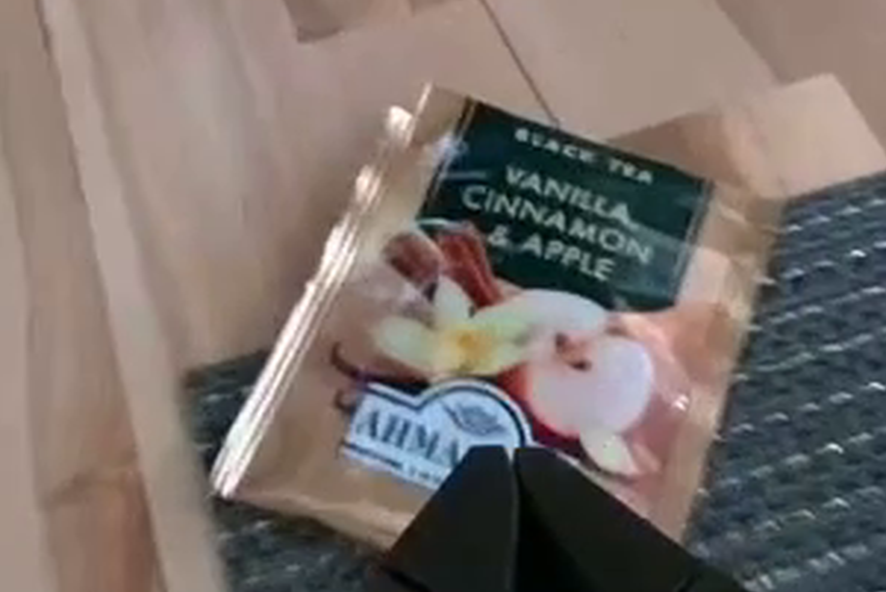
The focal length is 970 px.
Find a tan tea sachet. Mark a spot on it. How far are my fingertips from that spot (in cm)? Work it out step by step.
Where the fingertips would meet: pixel (523, 483), depth ≈ 10.9 cm
Tan tea sachet: pixel (522, 313), depth ≈ 14.5 cm
Ahead = object depth - fingertip depth = 14.5 - 10.9 = 3.6 cm
Right of the fingertips ≈ 0.3 cm
Down from the fingertips ≈ -1.9 cm
Distance = sqrt(ahead^2 + right^2 + down^2) = sqrt(3.6^2 + 0.3^2 + (-1.9)^2) = 4.1 cm
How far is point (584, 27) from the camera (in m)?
0.17
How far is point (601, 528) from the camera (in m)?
0.08
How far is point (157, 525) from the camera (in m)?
0.14
